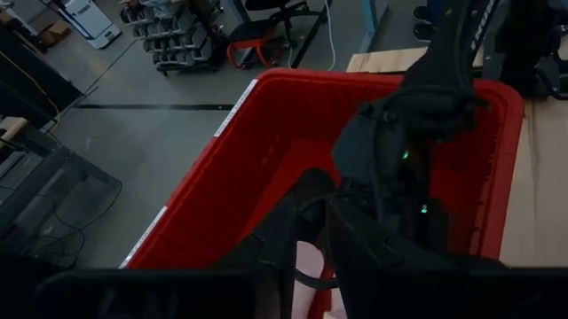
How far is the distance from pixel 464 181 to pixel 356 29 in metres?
2.263

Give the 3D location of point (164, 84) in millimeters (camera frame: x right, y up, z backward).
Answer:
(-1324, 848, -3113)

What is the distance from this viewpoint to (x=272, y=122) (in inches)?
24.08

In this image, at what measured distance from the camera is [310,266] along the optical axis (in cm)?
47.2

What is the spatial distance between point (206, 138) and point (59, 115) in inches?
100.59

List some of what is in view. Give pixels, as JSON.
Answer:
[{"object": "pale slide", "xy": [306, 267]}]

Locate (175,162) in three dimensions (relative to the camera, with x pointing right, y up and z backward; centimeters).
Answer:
(-87.6, -0.2, -226.3)

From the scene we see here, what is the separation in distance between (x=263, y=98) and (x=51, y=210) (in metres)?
2.632

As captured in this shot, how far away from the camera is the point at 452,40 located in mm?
283

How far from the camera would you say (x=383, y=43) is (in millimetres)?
2225

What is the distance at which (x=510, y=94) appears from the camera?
368mm

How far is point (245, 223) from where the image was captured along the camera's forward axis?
0.593 metres

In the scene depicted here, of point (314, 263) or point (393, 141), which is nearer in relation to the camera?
point (393, 141)

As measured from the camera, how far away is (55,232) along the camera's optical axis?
230.3 centimetres

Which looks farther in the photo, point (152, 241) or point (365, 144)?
point (152, 241)

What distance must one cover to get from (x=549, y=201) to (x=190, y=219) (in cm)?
57.8

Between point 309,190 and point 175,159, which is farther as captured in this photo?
point 175,159

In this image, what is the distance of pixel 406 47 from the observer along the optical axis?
6.924ft
